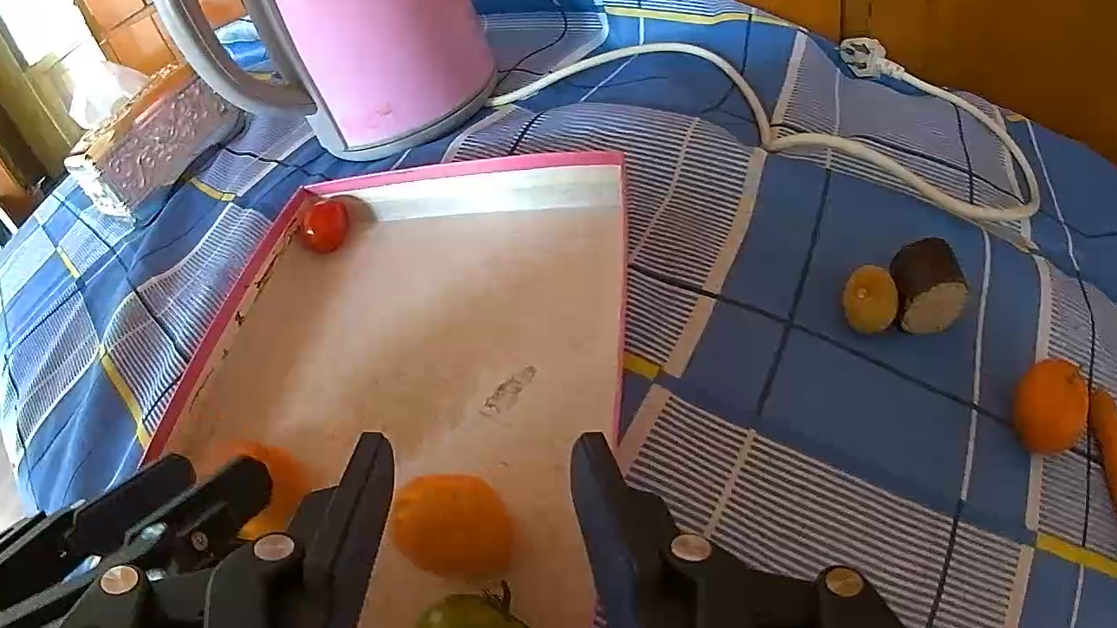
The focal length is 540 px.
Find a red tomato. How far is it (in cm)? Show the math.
Location: (325, 225)
Edges: (324, 198), (324, 253)
Apparent span = 253 - 198 = 55 px
Actual span ≈ 3.1 cm
Distance from the camera = focal length × actual span / apparent span = 540 × 3.1 / 55 = 30.4 cm
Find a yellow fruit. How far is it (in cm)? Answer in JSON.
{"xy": [869, 297], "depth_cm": 17.1}
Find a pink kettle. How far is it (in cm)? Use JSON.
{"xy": [327, 2], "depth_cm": 26.9}
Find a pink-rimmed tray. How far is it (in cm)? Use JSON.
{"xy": [457, 171], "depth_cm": 26.5}
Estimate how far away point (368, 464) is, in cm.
10.3
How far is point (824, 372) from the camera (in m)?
0.175
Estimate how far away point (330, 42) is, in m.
0.287
